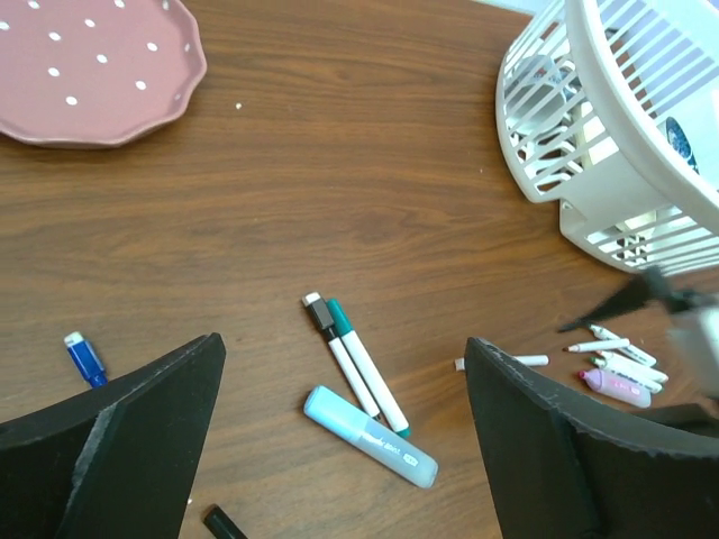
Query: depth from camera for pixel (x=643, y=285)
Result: ~11 inches.
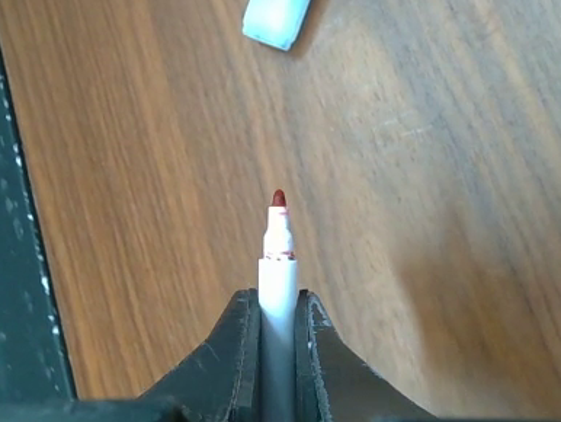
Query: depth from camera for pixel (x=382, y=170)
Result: ~8 inches.
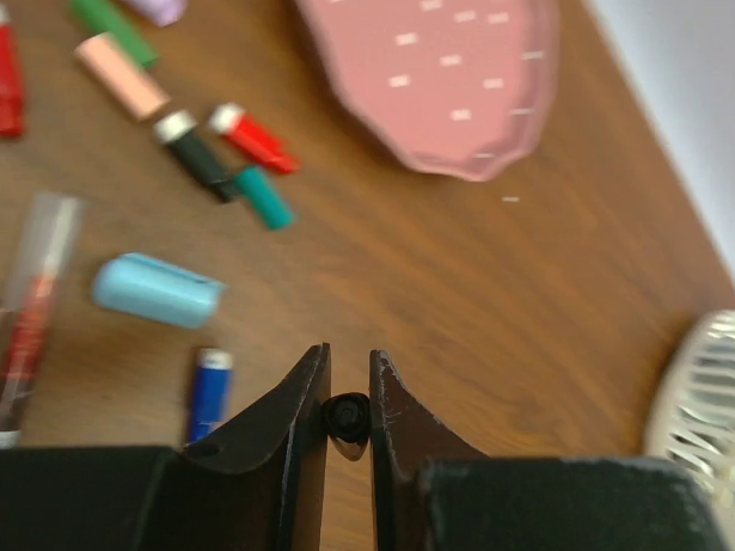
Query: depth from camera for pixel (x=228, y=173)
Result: ~8 inches.
